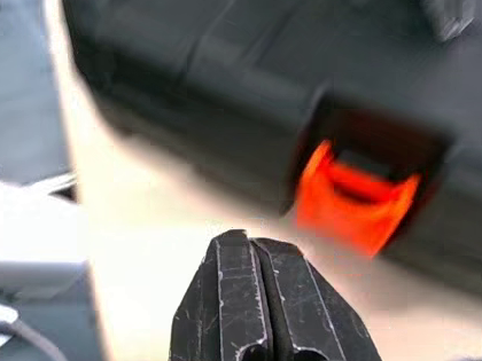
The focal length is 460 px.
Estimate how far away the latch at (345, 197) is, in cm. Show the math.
Actual span ≈ 3.1 cm
Endpoints: (299, 180), (403, 219)
Span in pixels = √((403 − 299)² + (219 − 180)²) = 111 px
Depth = focal length × actual span ÷ span in pixels = 460 × 3.1 ÷ 111 = 12.8 cm
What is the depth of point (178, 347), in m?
0.064
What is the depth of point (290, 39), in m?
0.135
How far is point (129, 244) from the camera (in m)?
0.183
